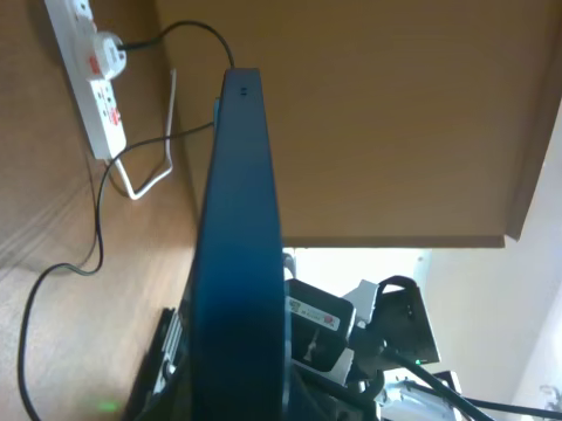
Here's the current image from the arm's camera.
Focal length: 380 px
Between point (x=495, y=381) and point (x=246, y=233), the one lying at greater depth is point (x=495, y=381).
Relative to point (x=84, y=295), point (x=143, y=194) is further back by 182 millimetres.
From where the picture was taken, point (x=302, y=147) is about 883 millimetres away.
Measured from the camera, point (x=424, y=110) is 827 millimetres away.
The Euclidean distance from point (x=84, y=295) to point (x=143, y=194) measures 223 millimetres.
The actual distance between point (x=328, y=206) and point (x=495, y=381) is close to 3563 millimetres.
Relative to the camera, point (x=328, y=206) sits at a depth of 966 millimetres.
